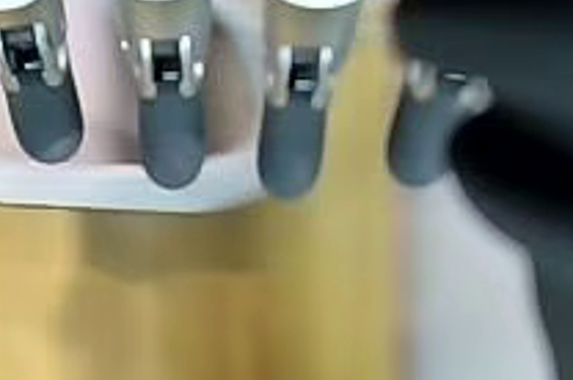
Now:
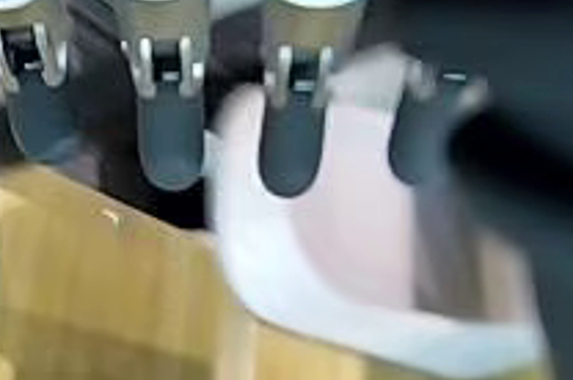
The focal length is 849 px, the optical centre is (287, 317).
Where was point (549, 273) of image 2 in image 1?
on the gripper
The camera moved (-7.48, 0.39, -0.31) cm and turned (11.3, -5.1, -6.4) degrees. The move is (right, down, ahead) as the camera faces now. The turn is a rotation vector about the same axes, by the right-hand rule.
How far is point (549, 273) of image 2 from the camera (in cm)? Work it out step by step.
In image 1: it moves with the camera, so can't triangulate
Depth by eye ≈ 7.1 cm
